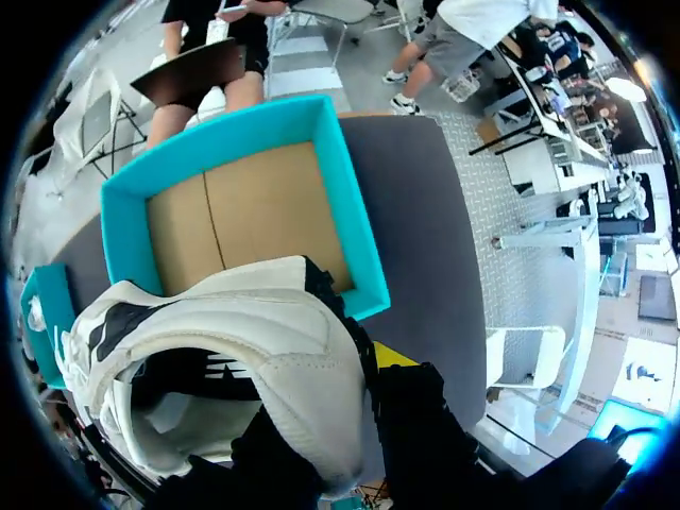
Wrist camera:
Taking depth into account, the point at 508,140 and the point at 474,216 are 0.80 metres apart.
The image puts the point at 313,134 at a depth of 0.34 metres.
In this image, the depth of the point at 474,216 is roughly 1.46 metres.
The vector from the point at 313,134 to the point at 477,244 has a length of 1.50 metres.
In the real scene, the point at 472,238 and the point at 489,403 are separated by 1.85 metres, point to point.
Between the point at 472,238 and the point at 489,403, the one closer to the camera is the point at 472,238.
